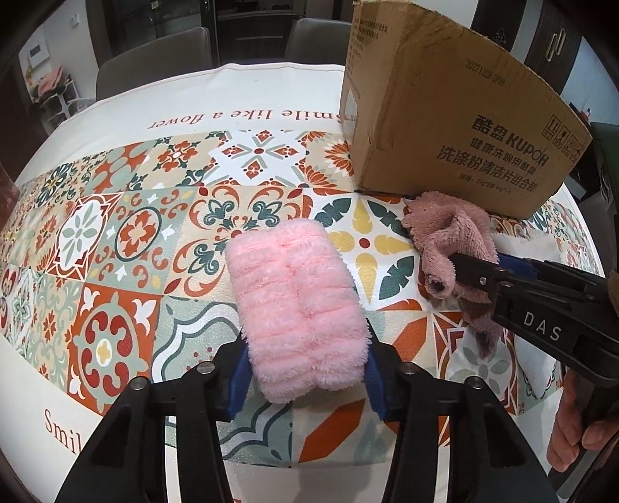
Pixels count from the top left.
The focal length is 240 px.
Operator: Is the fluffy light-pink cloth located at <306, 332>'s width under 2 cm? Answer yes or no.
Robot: no
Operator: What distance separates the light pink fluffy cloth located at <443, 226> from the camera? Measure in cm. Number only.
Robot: 14.7
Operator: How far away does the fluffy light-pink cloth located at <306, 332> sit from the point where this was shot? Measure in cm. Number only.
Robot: 9.1
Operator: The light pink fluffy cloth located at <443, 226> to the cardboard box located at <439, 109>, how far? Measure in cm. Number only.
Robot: 8.1
